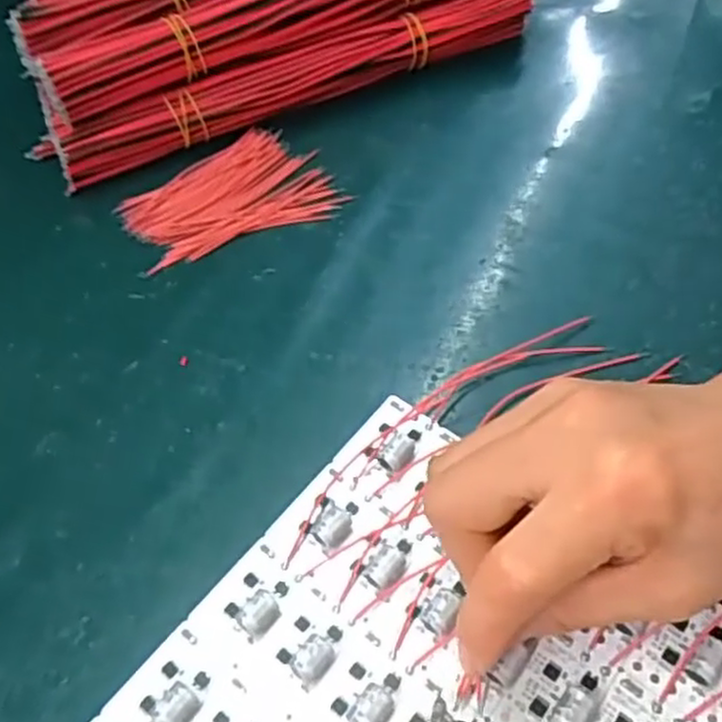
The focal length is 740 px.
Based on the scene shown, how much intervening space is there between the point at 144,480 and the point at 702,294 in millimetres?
258

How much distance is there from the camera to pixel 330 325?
0.347m

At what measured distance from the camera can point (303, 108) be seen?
1.447 ft

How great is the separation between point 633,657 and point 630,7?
40.8cm

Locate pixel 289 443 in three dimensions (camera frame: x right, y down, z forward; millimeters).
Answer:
(-30, 34, 312)

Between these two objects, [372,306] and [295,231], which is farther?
[295,231]

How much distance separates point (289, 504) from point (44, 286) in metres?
0.184

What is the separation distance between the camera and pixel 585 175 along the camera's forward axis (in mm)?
391

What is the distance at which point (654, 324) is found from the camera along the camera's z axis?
1.086ft

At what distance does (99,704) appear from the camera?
0.252m

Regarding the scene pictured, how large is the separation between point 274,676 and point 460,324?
169mm

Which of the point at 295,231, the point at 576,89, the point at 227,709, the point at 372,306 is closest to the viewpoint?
the point at 227,709

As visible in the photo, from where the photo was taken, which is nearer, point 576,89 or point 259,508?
point 259,508

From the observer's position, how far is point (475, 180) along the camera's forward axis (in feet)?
1.303

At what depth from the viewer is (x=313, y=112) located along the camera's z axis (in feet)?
1.453

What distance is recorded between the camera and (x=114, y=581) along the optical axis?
0.280 meters

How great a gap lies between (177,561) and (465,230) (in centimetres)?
20.8

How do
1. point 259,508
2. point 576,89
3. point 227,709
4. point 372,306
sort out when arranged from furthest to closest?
point 576,89, point 372,306, point 259,508, point 227,709

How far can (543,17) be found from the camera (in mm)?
474

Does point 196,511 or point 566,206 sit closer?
point 196,511

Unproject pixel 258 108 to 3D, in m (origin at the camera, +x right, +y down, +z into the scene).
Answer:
(-0.059, -0.147, 0.431)

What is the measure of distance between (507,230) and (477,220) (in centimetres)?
1.6

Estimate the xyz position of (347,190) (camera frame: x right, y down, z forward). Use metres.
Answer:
(-0.007, -0.093, 0.403)
